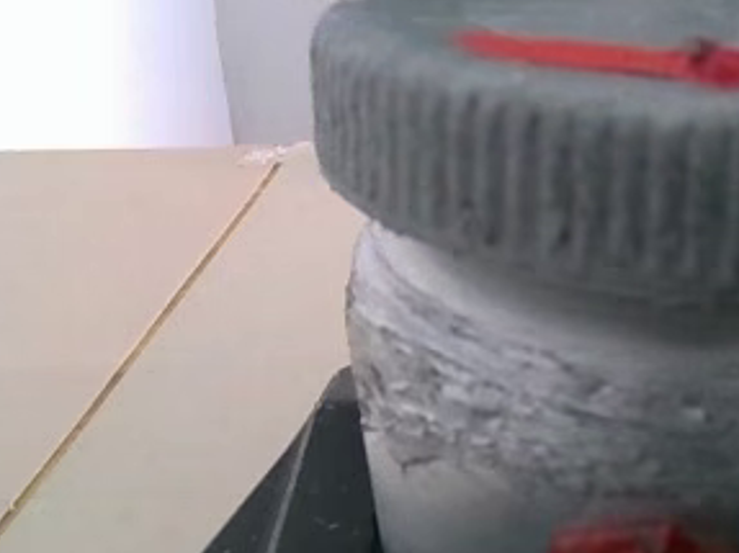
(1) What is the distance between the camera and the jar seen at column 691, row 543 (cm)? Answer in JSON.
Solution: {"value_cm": 5.2}
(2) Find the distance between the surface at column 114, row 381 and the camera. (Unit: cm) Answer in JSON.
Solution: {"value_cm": 45.0}
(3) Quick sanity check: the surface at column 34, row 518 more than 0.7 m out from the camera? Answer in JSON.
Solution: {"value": false}
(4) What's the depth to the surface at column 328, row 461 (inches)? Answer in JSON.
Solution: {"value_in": 2.8}
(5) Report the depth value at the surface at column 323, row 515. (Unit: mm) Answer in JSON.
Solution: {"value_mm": 68}
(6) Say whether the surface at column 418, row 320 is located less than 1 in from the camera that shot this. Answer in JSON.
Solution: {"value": false}
